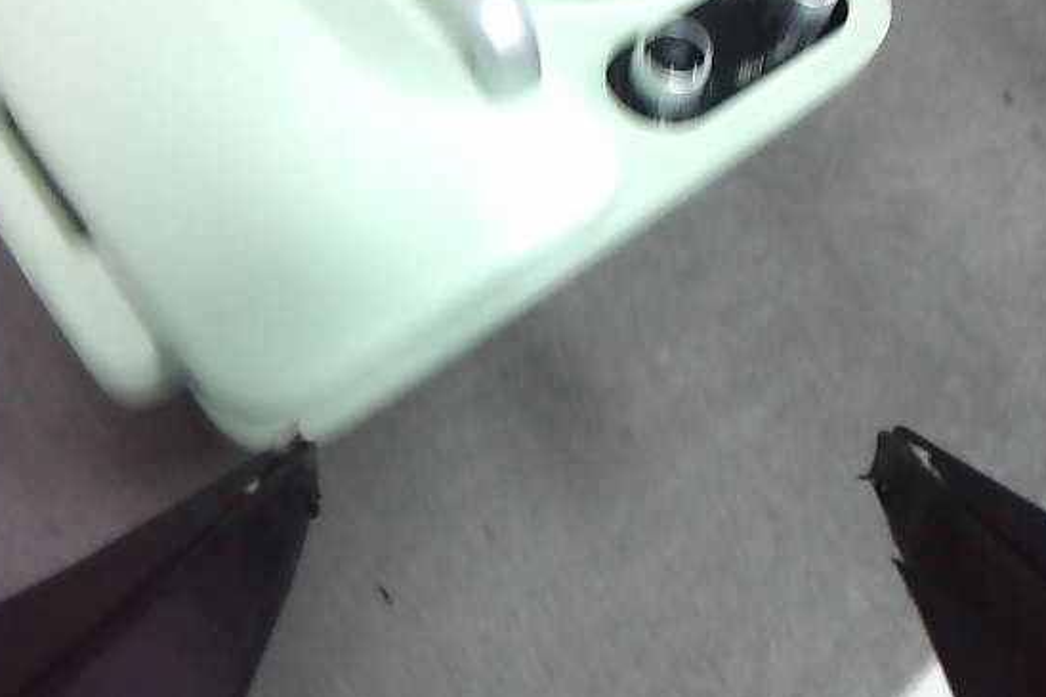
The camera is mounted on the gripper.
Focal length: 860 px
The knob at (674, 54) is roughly 4 cm across.
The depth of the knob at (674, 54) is 36 cm.
